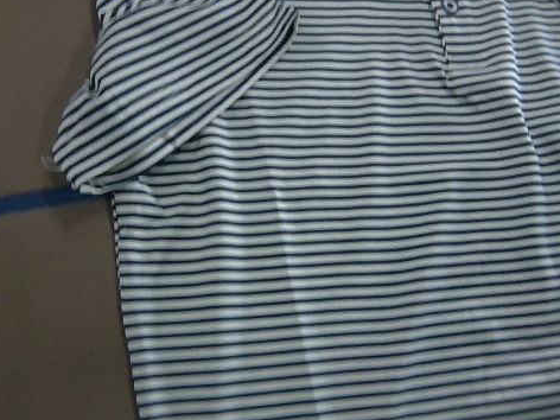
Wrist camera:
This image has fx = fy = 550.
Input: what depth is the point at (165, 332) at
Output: 27.2 cm.
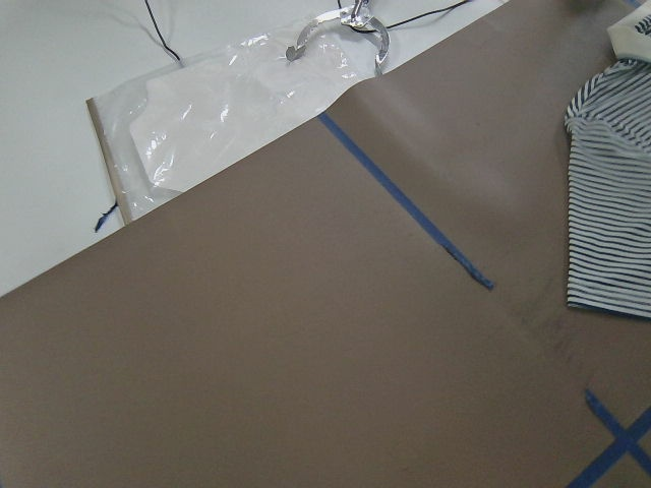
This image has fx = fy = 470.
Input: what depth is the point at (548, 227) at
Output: 43.5 cm.
